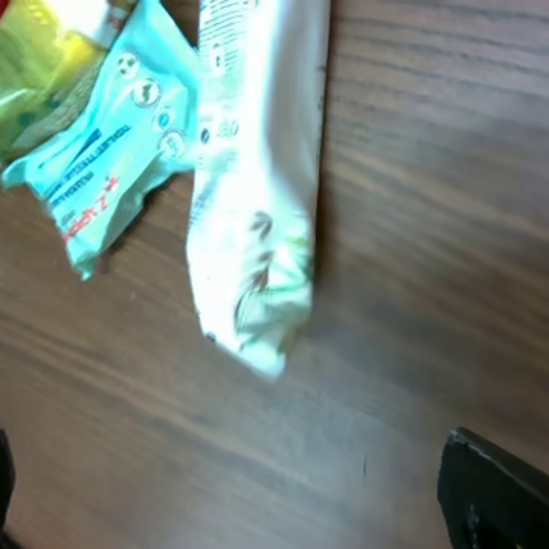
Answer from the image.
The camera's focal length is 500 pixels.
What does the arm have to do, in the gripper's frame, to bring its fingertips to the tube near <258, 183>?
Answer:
right: 1.3 centimeters, then up: 2.3 centimeters, then forward: 11.6 centimeters
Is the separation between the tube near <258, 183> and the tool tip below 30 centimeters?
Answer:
yep
